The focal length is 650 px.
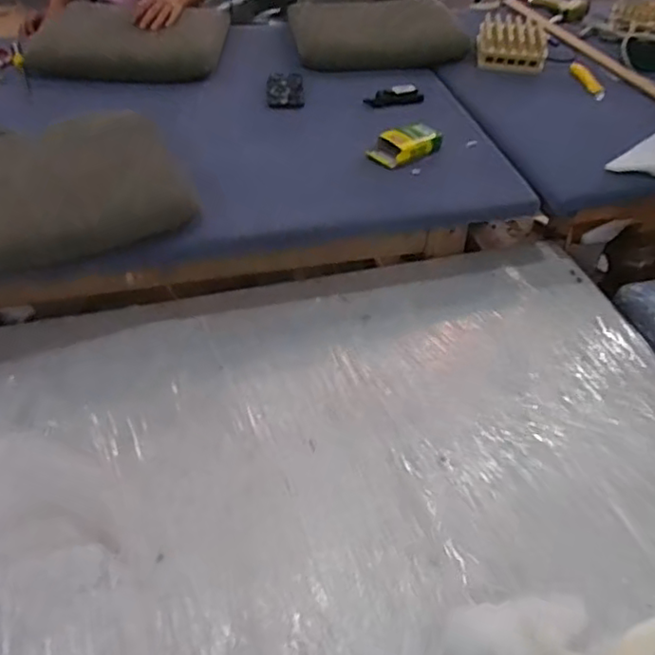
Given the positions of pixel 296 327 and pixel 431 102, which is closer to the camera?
pixel 296 327

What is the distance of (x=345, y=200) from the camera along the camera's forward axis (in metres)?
1.226

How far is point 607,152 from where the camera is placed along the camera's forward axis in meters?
1.355

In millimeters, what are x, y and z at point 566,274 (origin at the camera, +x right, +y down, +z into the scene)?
(464, -102, 1252)

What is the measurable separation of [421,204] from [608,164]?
1.339ft

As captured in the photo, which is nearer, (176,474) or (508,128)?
(176,474)

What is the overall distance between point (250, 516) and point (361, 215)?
584 mm

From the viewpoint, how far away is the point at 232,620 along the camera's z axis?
798mm

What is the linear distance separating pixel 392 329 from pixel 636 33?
1117mm

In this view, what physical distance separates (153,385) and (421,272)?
54.6 cm

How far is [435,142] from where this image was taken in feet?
4.324

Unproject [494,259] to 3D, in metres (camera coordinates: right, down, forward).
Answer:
(0.334, -0.136, 1.297)

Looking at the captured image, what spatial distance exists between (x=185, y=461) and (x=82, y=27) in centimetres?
121.0

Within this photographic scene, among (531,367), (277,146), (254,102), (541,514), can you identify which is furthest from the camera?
(254,102)

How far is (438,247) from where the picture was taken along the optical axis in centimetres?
127.7

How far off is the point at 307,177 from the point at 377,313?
31.1 cm

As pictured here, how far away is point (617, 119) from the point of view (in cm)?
145.2

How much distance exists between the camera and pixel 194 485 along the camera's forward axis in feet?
3.081

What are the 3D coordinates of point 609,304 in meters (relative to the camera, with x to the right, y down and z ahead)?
(0.525, -0.043, 1.195)

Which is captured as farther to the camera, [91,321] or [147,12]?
[147,12]

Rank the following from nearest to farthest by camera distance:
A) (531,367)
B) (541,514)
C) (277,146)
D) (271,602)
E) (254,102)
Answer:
1. (271,602)
2. (541,514)
3. (531,367)
4. (277,146)
5. (254,102)

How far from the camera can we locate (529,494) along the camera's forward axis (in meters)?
0.925

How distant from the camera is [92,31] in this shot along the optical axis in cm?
160.3
